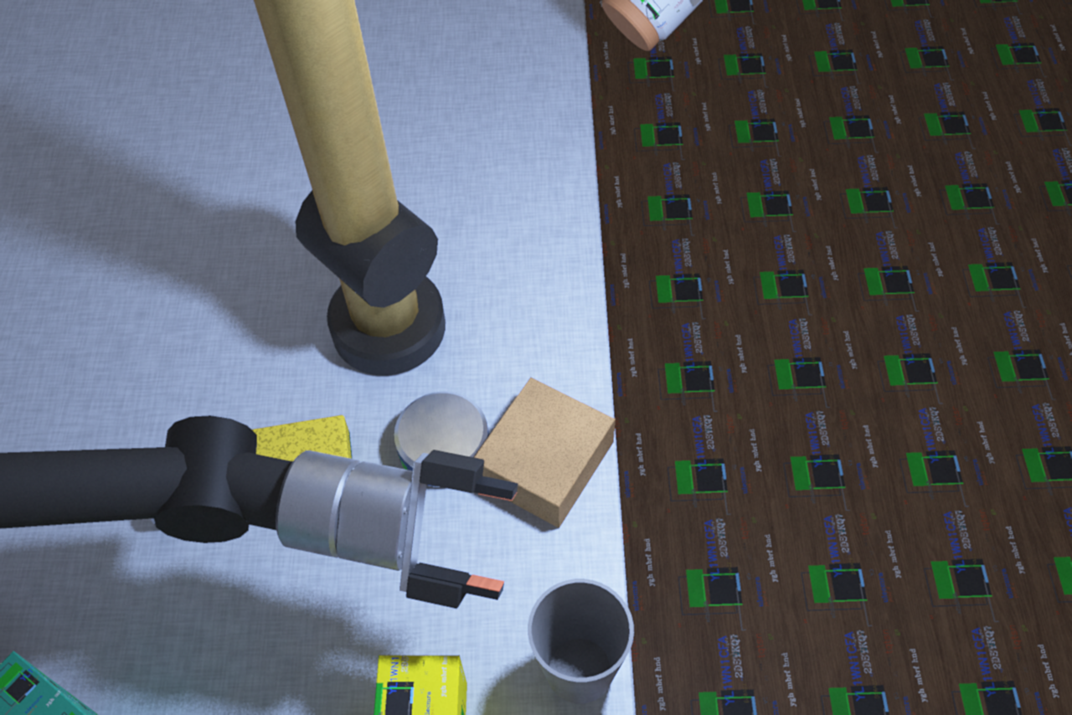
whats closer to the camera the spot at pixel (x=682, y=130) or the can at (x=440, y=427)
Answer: can at (x=440, y=427)
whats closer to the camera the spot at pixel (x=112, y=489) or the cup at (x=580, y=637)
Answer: spot at pixel (x=112, y=489)
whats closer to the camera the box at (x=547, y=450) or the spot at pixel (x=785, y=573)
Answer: box at (x=547, y=450)
